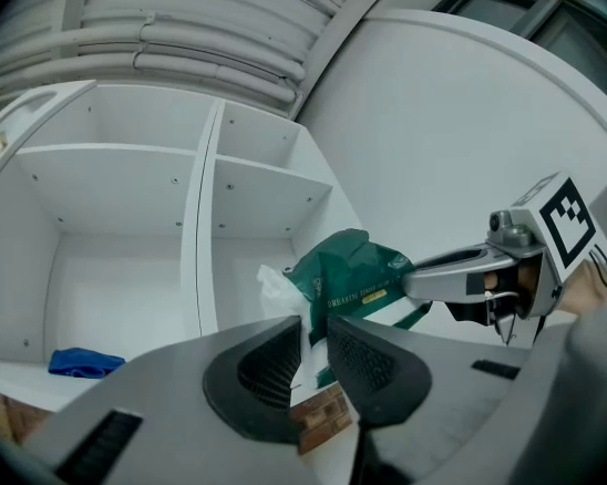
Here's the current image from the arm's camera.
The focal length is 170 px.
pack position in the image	(347,278)
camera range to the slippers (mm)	Not found
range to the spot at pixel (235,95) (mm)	784
